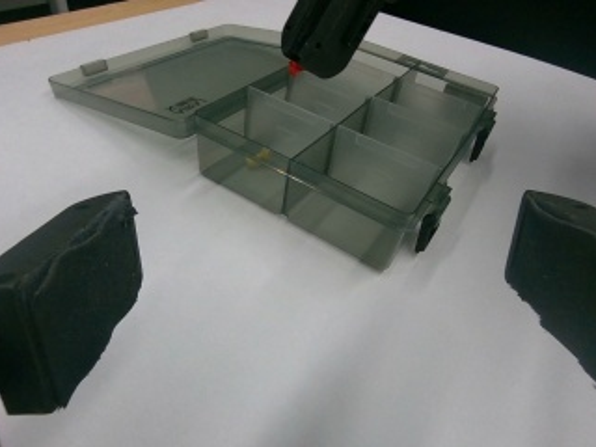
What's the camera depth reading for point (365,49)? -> 344 mm.
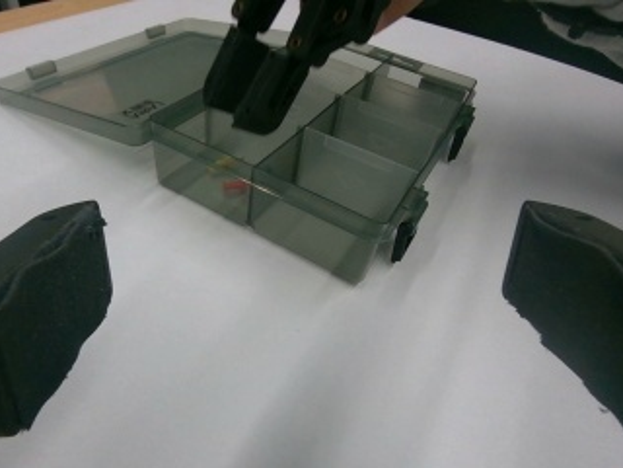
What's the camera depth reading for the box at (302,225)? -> 200 mm.
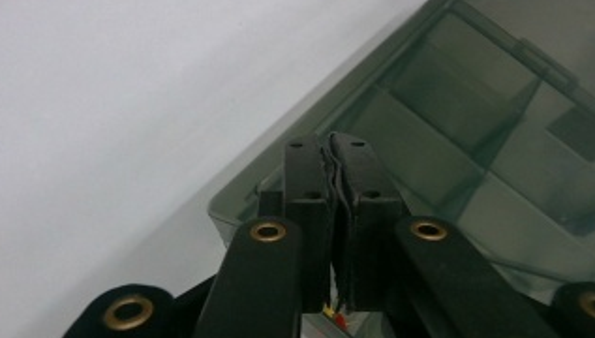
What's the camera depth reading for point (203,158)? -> 200 mm.
